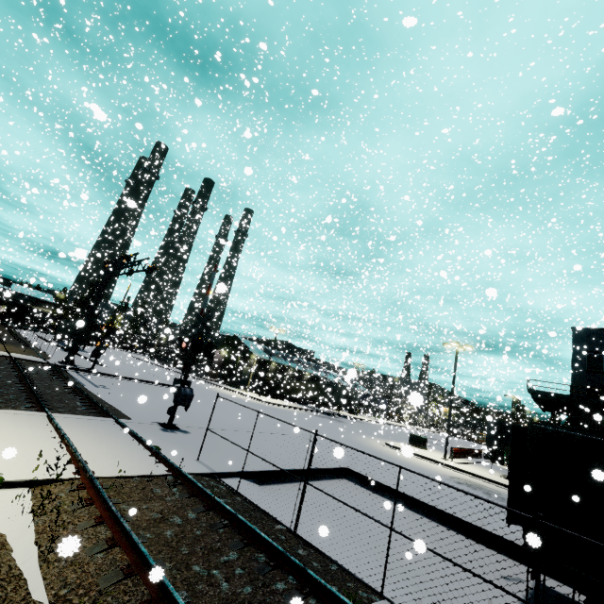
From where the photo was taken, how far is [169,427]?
1219 cm

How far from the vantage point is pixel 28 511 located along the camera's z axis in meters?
5.08

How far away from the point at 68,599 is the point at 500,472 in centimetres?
3496

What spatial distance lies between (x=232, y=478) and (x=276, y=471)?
195cm

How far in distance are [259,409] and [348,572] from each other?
25.3 m

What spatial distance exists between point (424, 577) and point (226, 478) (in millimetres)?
5505

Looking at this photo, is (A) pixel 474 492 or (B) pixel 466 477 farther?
(B) pixel 466 477

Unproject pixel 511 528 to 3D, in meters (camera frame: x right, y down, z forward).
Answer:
(7.44, 8.04, 10.70)

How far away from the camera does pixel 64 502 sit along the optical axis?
546cm

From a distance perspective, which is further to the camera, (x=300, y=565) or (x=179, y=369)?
(x=179, y=369)

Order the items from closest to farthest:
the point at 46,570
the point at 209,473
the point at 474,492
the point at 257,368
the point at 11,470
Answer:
1. the point at 46,570
2. the point at 11,470
3. the point at 209,473
4. the point at 474,492
5. the point at 257,368

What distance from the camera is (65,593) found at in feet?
12.0

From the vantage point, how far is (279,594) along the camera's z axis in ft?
14.6

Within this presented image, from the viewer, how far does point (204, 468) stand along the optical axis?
344 inches

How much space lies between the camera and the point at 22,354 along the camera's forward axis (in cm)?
2286

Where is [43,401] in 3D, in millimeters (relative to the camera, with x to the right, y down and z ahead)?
(-10236, 3949, 11977)

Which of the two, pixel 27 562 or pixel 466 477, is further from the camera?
pixel 466 477

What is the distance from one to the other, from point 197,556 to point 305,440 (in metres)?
13.5

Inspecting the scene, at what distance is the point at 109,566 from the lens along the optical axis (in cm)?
415

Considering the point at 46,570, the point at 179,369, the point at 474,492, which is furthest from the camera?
the point at 179,369

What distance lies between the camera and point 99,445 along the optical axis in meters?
8.41

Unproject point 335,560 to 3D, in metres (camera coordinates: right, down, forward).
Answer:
(0.64, 4.96, 5.80)

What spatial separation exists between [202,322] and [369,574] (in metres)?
10.5
